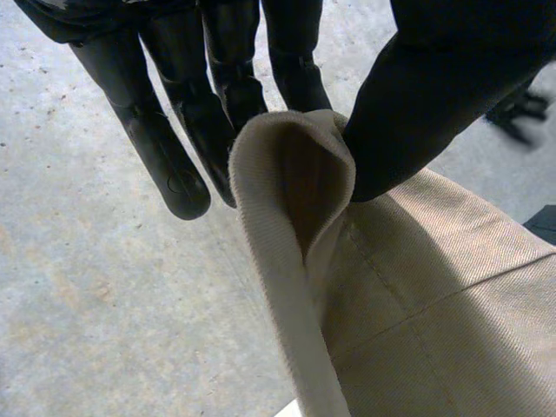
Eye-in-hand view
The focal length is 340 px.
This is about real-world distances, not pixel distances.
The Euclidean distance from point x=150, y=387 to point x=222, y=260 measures 11.0 inches.
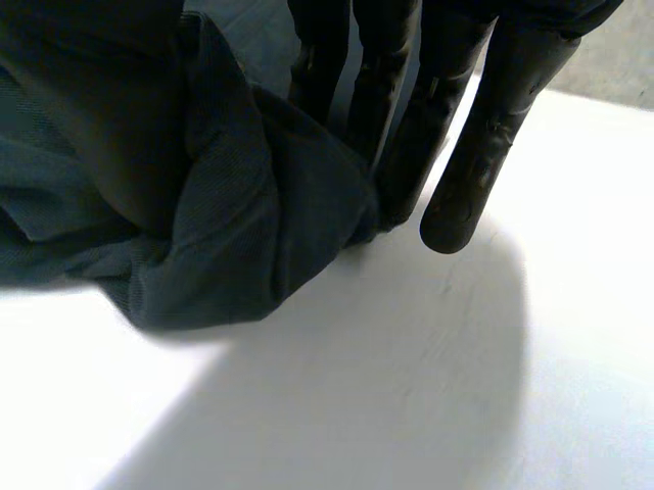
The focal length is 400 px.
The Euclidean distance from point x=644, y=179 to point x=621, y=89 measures 15.4 inches.
